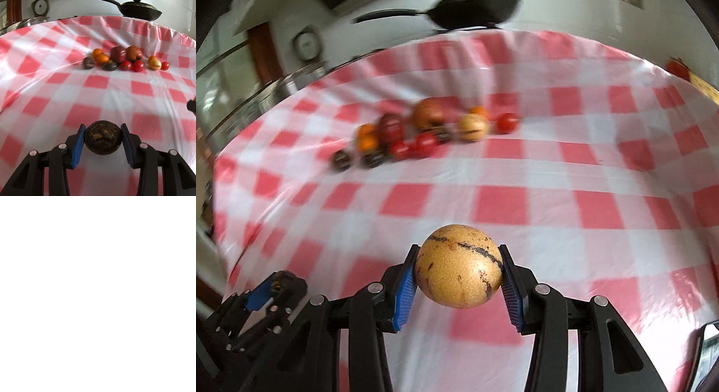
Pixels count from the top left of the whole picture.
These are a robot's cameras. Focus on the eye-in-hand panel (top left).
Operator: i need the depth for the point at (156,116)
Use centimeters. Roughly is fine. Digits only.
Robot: 17
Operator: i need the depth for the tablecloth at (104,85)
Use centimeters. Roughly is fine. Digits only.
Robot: 25
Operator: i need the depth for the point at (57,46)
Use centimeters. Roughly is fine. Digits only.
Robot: 28
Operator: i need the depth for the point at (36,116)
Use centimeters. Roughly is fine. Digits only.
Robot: 18
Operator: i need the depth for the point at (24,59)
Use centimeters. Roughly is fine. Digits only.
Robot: 21
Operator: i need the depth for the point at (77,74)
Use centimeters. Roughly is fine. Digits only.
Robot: 29
